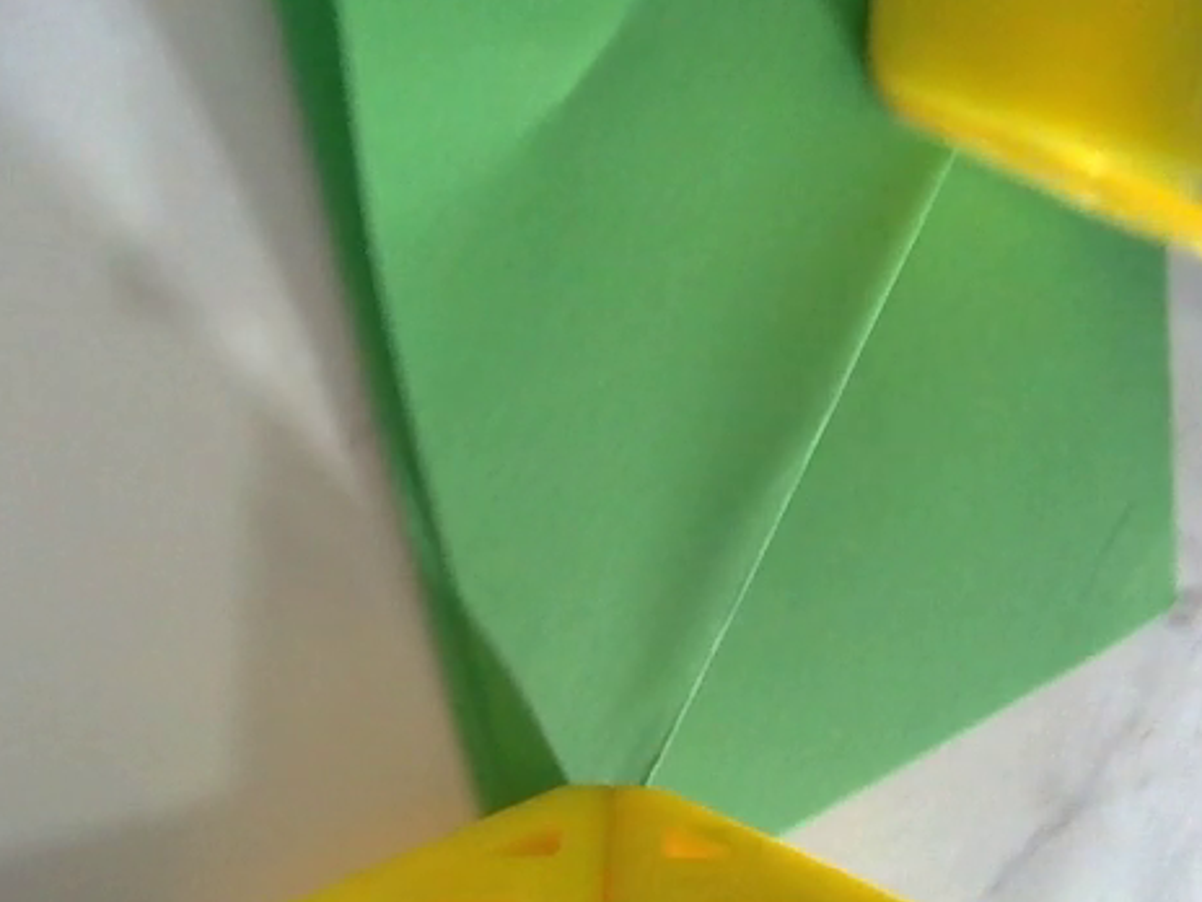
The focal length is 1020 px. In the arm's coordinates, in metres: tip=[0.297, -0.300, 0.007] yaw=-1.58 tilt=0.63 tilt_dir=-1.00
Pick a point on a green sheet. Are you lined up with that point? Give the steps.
Green sheet: pixel (773, 413)
Where the gripper would land if it went straight down: (605, 848)
Offset right in the image ≈ 0.016 m
Offset up in the image ≈ 0.040 m
Image right, in the arm's axes = (cos(yaw), sin(yaw)) = (cos(-1.58), sin(-1.58)) = (-0.009, -1.000)
Image up, in the arm's axes = (-sin(yaw), cos(yaw)) = (1.000, -0.009)
Move = offset right × image right + offset up × image up = 0.016 × (-0.009, -1.000) + 0.040 × (1.000, -0.009) = (0.040, -0.016) m
Goal = tip + move = (0.297, -0.300) + (0.040, -0.016) = (0.337, -0.316) m
Length of the move = √(0.040² + (-0.016)²) = 0.043 m
Lined up (within 0.02 m)? 0.043 ≥ 0.02, so no
